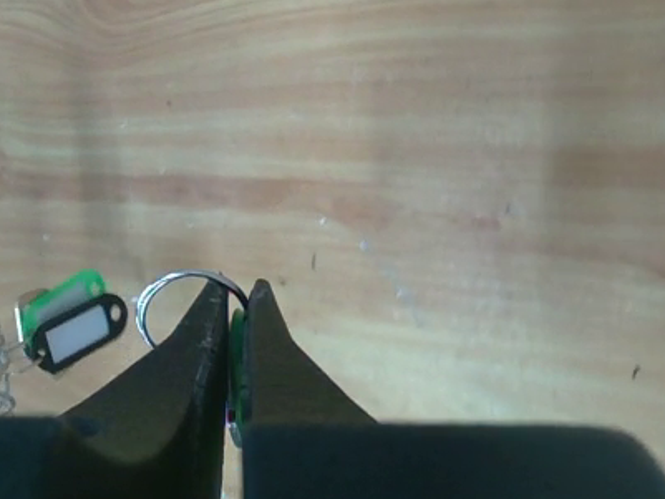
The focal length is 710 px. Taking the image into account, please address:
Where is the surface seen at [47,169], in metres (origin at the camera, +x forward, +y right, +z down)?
(0.351, -0.146, -0.040)

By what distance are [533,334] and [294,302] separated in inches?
3.69

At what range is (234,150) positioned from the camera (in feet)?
0.939

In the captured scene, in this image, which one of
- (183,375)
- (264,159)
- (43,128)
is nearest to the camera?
(183,375)

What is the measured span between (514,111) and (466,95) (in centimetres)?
1.6

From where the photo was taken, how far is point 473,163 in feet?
0.778

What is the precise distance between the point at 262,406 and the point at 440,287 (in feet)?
0.582

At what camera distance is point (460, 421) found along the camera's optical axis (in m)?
0.261

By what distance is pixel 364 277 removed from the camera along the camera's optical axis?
26.9cm

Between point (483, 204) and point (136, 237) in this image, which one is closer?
point (483, 204)

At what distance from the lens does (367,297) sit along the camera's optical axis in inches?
10.62

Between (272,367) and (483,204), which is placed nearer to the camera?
(272,367)

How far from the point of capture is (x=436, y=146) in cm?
24.2

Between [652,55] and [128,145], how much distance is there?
215mm

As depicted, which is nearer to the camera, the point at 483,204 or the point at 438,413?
the point at 483,204

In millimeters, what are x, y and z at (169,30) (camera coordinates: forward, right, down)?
(289, -68, -92)

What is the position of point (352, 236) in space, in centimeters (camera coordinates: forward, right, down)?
(26.7, 0.7, -0.5)

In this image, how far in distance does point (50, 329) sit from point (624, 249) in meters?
0.218

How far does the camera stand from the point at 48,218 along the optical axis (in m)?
0.359

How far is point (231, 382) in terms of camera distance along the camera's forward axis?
9.7 cm

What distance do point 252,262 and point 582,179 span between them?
13.4 centimetres

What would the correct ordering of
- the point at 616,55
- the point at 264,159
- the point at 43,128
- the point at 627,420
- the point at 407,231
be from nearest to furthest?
the point at 616,55
the point at 627,420
the point at 407,231
the point at 264,159
the point at 43,128

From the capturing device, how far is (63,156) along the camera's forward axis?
0.342 metres
